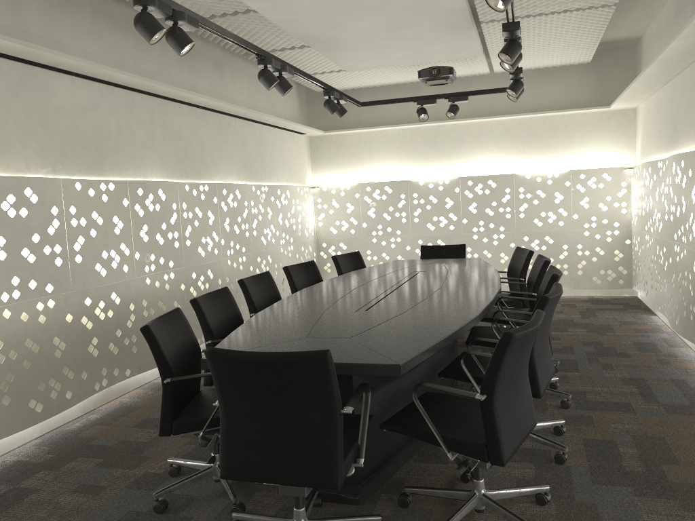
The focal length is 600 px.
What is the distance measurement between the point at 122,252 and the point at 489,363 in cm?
278

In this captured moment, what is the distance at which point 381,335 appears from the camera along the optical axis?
2384 mm

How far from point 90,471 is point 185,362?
0.78 m

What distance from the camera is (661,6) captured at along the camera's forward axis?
500 centimetres

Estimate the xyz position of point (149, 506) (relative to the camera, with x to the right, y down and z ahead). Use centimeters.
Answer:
(-80, 100, 245)

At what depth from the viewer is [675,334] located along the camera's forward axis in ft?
15.7

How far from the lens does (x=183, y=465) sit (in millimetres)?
2668

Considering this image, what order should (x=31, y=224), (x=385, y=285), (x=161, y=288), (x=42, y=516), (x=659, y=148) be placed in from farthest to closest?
1. (x=659, y=148)
2. (x=161, y=288)
3. (x=385, y=285)
4. (x=31, y=224)
5. (x=42, y=516)

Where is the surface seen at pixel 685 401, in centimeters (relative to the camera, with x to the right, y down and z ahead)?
(186, 78, 331)

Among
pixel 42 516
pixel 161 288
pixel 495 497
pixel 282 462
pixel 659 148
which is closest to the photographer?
pixel 282 462

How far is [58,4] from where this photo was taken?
3500 mm

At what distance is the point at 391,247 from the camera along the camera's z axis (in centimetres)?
719

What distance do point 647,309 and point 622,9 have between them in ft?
9.10

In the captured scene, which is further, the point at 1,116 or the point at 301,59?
the point at 301,59

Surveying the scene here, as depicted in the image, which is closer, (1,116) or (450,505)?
(450,505)

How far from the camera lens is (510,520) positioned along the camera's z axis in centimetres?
209

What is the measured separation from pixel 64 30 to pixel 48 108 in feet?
1.67

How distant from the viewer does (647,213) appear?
5.57 m

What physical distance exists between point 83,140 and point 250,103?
2.45 metres

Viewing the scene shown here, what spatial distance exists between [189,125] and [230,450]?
11.4ft

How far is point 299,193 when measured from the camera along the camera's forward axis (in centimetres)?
699

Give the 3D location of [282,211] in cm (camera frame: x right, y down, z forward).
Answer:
(-70, -53, 646)

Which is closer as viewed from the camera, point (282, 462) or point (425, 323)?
point (282, 462)
